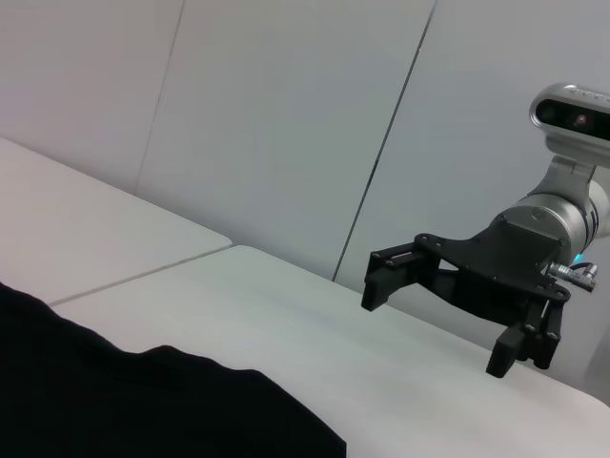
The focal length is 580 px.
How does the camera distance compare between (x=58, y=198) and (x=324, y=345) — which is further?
(x=58, y=198)

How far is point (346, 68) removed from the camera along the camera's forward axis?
88.1 cm

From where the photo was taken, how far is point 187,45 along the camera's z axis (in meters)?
0.945

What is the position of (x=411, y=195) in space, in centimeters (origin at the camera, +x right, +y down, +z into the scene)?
(17.1, -5.7, 88.1)

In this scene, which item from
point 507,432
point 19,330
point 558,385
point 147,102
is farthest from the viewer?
point 147,102

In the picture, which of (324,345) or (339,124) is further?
(339,124)

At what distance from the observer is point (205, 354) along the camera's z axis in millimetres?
554

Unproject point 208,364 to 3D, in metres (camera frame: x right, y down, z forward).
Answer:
(-0.079, 0.116, 0.512)

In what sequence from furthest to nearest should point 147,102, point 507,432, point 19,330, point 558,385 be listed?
point 147,102
point 558,385
point 507,432
point 19,330

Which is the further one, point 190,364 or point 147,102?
point 147,102

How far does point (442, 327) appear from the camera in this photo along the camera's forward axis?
0.881 m

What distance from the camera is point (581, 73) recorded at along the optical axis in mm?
797

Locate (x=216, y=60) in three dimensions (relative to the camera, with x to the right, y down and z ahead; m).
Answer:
(-0.131, -0.276, 0.936)

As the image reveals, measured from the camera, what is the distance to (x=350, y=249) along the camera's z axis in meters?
0.921

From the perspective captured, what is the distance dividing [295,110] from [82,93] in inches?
15.17

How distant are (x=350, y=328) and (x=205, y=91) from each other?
0.465 metres

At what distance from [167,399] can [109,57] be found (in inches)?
28.37

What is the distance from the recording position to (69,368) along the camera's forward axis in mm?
449

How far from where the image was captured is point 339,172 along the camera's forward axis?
90.7cm

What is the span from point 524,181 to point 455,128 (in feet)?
0.409

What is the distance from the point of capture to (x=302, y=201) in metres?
0.931

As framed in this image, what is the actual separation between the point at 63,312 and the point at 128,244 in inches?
8.97

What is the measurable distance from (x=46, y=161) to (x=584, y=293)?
88.2 cm
